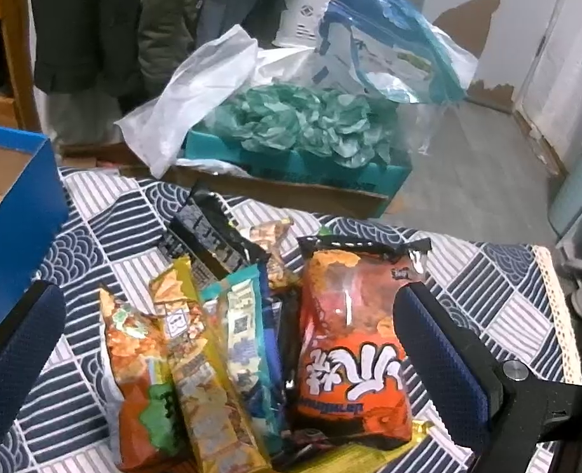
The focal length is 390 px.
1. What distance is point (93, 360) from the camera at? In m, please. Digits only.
0.30
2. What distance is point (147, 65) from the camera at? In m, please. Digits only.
0.53
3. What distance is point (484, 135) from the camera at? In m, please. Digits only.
1.49
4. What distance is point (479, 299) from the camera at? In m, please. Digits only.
0.44
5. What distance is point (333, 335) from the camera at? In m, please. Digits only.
0.27
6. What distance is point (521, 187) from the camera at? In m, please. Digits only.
1.31
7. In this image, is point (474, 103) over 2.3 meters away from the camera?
no
